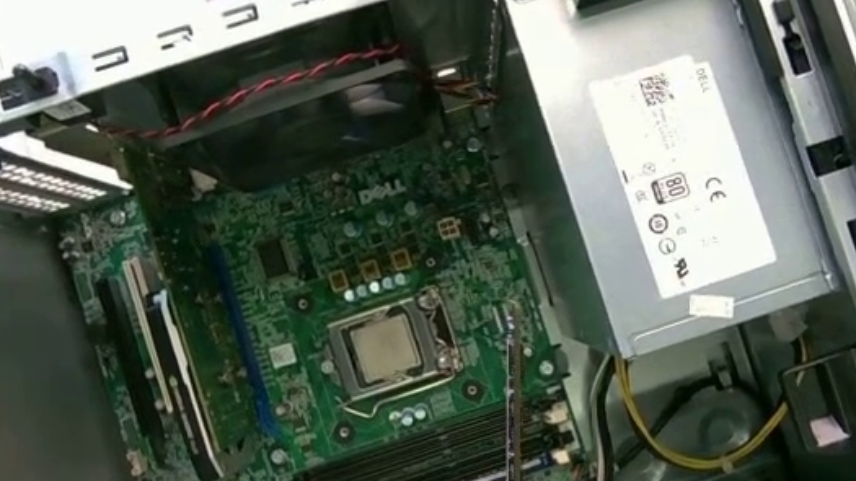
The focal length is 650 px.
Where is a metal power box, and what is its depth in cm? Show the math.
Position in the image: (667, 201)
Edge pixels: (603, 7), (707, 330)
Size in pixels = sqrt((707 - 603)^2 + (330 - 7)^2) = 339 px
Actual size ≈ 11.7 cm
Depth = focal length * actual size / size in pixels = 650 * 11.7 / 339 = 22.4 cm
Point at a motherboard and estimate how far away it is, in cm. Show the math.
Position in the image: (302, 336)
Edge pixels: (113, 404), (534, 293)
Size in pixels = sqrt((534 - 113)^2 + (404 - 293)^2) = 435 px
Actual size ≈ 24.2 cm
Depth = focal length * actual size / size in pixels = 650 * 24.2 / 435 = 36.2 cm
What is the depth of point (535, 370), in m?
0.361
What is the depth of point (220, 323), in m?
0.332
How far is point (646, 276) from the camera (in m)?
0.222
